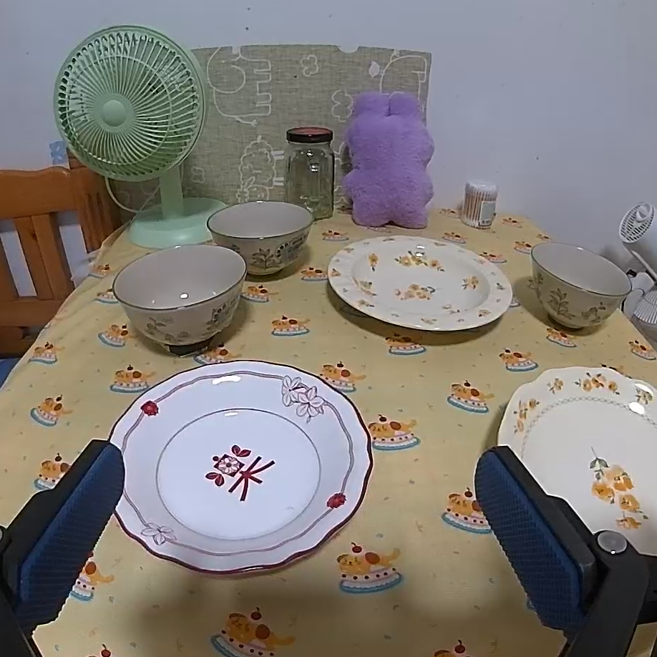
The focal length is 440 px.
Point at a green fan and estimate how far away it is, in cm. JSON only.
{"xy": [129, 89], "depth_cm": 44.3}
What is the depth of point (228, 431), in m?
0.319
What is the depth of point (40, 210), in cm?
72.6
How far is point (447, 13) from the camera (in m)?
0.564
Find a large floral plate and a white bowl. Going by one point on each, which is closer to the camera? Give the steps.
Large floral plate: at (248, 461), depth ~ 29.8 cm
White bowl: at (280, 221), depth ~ 55.4 cm
Depths: 29.8 < 55.4
Closer: large floral plate
